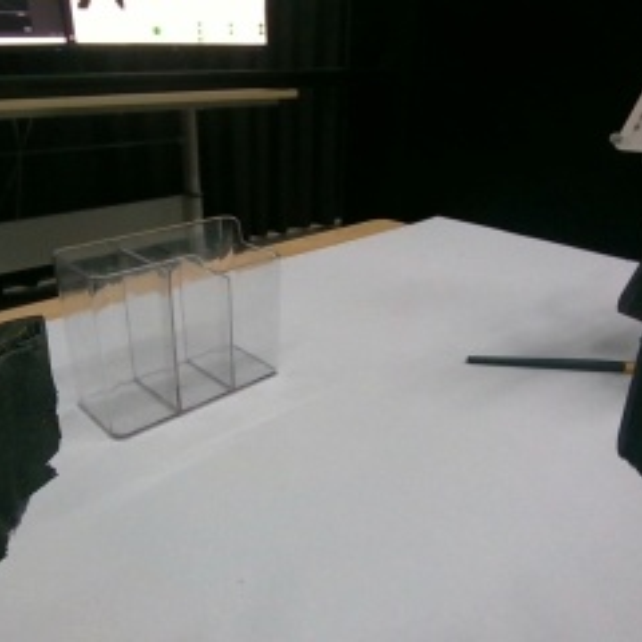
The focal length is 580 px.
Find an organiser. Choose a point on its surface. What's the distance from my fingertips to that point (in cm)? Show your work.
Where the fingertips would meet: at (333, 360), depth: about 11.4 cm
Organiser: at (172, 287), depth: about 33.0 cm
Ahead = object depth - fingertip depth = 33.0 - 11.4 = 21.6 cm
Right of the fingertips: about -7.3 cm
Down from the fingertips: about -2.7 cm
Total distance = sqrt(ahead^2 + right^2 + down^2) = sqrt(21.6^2 + (-7.3)^2 + (-2.7)^2) = 23.0 cm
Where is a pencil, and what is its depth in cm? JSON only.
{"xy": [517, 362], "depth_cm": 42.4}
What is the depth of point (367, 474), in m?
0.31
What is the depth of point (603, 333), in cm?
47.6
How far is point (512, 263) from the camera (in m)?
0.63
